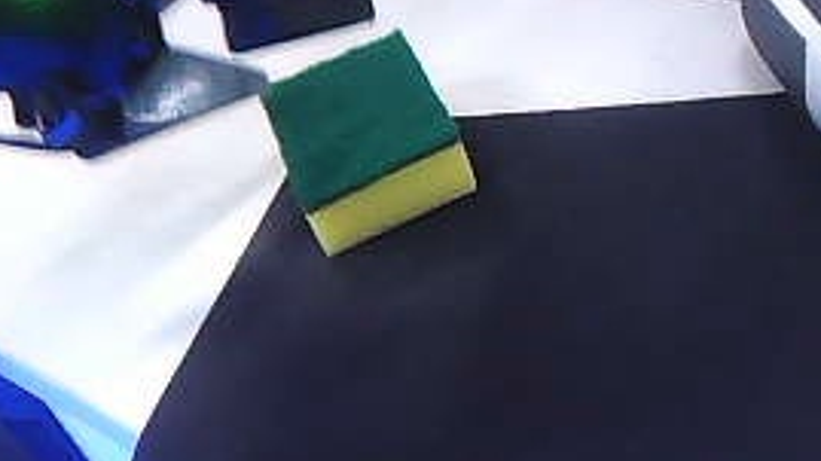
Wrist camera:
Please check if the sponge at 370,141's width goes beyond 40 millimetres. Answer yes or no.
Yes.
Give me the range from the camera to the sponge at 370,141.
557 millimetres.
